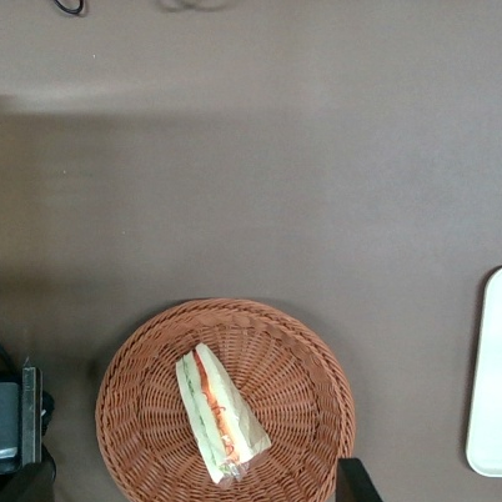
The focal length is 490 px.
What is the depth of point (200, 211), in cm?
56.1
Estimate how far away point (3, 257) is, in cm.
57.3
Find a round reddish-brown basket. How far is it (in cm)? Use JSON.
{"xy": [286, 374], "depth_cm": 57.5}
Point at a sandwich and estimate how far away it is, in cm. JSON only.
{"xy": [227, 433], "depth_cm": 48.8}
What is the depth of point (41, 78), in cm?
53.7
